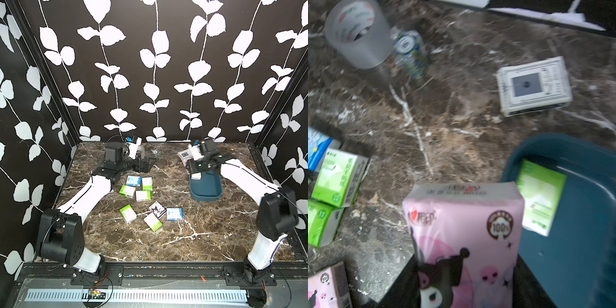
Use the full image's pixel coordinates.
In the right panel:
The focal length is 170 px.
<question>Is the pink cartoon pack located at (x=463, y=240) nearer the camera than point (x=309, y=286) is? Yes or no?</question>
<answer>Yes.</answer>
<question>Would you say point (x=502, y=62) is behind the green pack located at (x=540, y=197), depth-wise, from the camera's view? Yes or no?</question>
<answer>Yes.</answer>
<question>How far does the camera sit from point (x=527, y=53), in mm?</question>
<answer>283</answer>
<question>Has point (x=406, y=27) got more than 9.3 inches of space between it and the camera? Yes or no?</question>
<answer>Yes.</answer>
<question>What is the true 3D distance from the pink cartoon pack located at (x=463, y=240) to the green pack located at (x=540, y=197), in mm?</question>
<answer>161</answer>
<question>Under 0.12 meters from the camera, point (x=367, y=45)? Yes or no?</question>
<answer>No.</answer>
